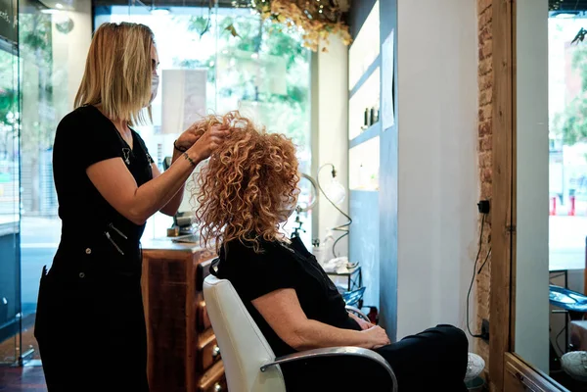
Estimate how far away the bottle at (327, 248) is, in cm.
496.9
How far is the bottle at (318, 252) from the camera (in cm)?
362.2
